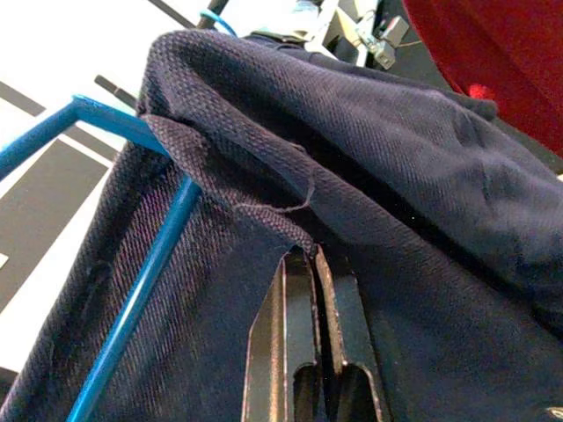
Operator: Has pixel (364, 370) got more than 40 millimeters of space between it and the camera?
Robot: yes
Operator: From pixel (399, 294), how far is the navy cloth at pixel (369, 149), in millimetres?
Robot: approximately 45 millimeters
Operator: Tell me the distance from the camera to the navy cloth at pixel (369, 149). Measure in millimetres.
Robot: approximately 98 millimeters
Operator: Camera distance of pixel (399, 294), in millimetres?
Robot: approximately 107 millimeters
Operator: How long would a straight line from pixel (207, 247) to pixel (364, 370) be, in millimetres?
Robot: approximately 57 millimeters
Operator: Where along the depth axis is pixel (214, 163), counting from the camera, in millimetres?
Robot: approximately 90 millimeters
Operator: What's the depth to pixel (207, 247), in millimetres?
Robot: approximately 102 millimeters
